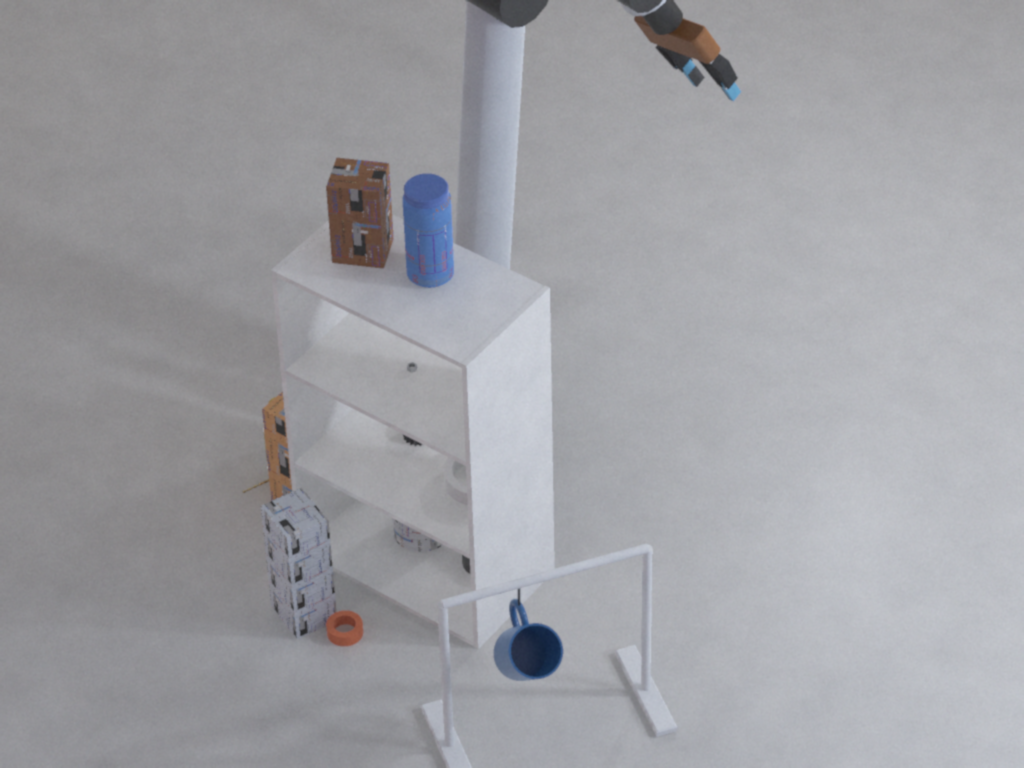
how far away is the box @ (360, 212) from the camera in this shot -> Approximately 4.21 meters
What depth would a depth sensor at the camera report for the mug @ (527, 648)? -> Approximately 4.30 meters
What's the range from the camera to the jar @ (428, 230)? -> Approximately 4.17 meters
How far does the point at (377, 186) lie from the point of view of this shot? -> Approximately 4.19 meters
